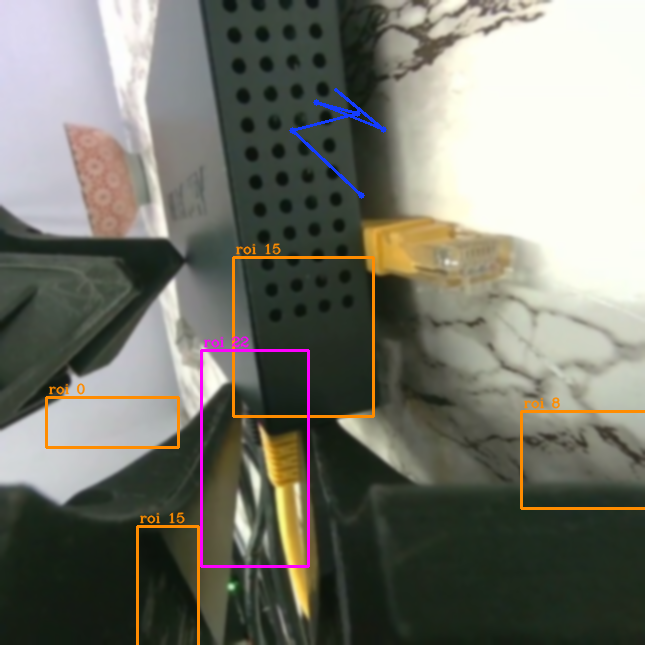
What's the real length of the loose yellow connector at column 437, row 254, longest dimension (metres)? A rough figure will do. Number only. 0.03
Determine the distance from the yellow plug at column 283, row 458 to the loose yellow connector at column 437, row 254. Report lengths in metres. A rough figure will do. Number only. 0.08
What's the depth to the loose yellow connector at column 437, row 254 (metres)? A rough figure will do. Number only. 0.08
